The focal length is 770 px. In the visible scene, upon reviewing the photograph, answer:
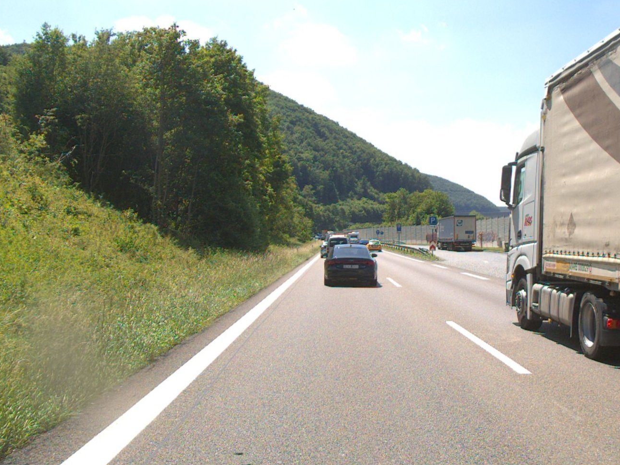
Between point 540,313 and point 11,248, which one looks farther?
point 11,248

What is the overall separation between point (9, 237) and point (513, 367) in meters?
13.6

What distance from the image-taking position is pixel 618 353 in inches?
377

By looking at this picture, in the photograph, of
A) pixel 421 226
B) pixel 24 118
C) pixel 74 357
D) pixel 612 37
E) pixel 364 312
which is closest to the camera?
pixel 74 357

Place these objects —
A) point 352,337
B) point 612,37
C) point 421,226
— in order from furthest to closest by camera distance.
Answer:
1. point 421,226
2. point 352,337
3. point 612,37

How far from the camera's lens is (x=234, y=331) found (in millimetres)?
13302

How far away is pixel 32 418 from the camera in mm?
6207

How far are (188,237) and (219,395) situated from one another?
38025mm

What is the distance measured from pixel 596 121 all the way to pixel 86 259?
1476 cm

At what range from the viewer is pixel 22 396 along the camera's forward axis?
642 centimetres

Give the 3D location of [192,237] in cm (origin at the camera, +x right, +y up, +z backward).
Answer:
(-676, -27, -4496)

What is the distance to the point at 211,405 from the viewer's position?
23.7ft

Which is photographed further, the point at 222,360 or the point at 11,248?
the point at 11,248

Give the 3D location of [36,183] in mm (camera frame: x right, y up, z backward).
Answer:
(-11852, 2027, -34250)

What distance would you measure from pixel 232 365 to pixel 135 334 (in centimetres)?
133

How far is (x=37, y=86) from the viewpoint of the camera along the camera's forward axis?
4676cm

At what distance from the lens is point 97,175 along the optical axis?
165ft

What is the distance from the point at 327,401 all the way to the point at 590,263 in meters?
4.81

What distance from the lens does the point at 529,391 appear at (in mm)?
7966

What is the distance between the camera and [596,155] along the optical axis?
1020 cm

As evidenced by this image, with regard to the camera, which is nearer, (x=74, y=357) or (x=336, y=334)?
(x=74, y=357)

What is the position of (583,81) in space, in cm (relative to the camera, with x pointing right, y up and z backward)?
(388, 204, -1077)

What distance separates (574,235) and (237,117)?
4571cm
